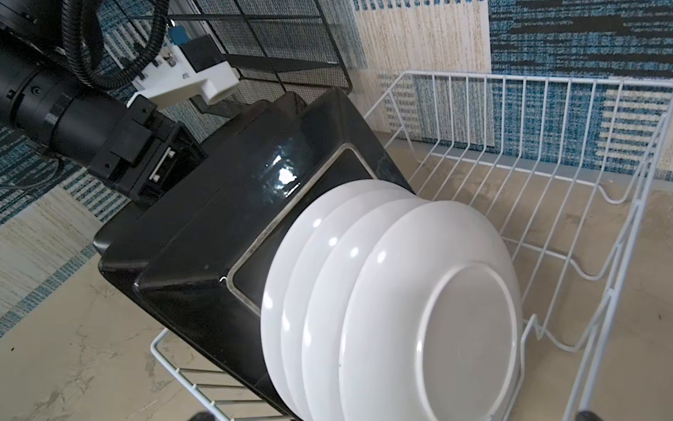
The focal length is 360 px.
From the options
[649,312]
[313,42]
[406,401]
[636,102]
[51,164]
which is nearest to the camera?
[406,401]

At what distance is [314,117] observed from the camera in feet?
1.00

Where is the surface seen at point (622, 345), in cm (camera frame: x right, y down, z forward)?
(26.0, 11.5, 28.6)

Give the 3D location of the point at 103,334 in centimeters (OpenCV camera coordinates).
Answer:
(-32.7, 17.0, 57.4)

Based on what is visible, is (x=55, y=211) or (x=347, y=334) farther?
(x=55, y=211)

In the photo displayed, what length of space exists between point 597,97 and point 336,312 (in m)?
0.40

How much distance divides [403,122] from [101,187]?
0.60m

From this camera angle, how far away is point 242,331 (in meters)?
0.26

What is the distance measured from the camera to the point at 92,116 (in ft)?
0.99

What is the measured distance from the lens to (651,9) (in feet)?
1.05

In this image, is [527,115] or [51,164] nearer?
[527,115]

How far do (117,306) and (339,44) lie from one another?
51.7cm

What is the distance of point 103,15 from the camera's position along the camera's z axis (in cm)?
74.7

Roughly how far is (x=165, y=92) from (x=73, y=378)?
0.42 m

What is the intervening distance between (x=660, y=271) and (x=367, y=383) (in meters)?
0.33

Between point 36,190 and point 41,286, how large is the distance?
168 mm

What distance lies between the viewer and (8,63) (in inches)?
11.46

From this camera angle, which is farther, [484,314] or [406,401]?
[484,314]

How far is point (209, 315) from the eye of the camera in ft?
0.83

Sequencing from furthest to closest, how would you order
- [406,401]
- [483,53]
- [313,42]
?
[313,42], [483,53], [406,401]

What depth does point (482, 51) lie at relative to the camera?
0.46m

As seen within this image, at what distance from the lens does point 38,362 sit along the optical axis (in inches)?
23.08

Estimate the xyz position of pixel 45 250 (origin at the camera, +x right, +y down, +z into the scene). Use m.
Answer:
(-0.518, 0.072, 0.753)
